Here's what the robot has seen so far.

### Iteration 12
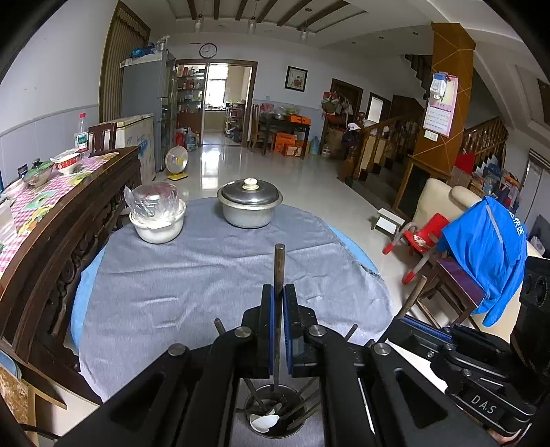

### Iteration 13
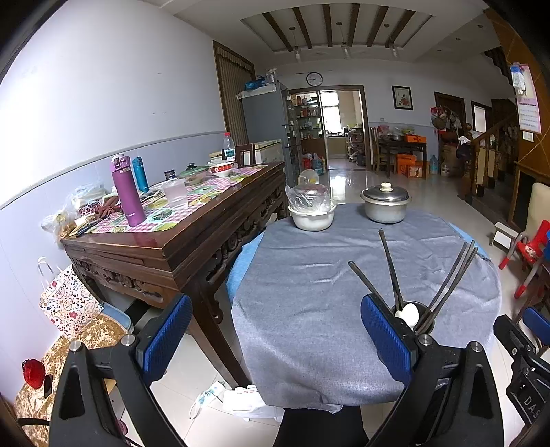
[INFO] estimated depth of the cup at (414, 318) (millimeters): 238
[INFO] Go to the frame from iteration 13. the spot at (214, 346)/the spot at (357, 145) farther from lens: spot at (357, 145)
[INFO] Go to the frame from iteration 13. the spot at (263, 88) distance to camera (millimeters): 2606
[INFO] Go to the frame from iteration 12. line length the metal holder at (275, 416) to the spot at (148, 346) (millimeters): 286
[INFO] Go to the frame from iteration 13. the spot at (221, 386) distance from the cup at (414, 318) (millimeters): 915
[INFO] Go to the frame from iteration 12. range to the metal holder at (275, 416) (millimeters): 179
